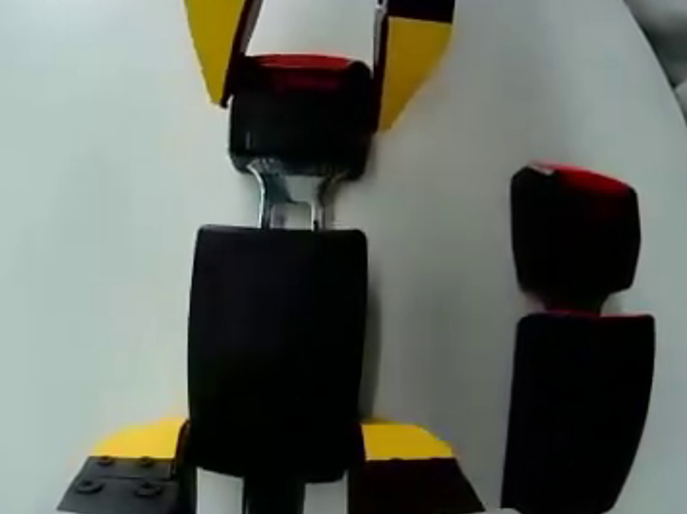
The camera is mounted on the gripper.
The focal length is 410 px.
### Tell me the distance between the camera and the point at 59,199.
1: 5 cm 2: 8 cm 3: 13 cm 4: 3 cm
3: 13 cm

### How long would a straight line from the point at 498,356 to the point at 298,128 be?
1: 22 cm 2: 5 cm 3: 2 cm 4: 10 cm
4: 10 cm

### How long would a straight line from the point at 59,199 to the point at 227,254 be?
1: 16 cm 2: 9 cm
2: 9 cm

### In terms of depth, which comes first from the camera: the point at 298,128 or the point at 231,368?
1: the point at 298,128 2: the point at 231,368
2: the point at 231,368

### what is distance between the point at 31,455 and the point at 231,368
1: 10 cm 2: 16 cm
1: 10 cm

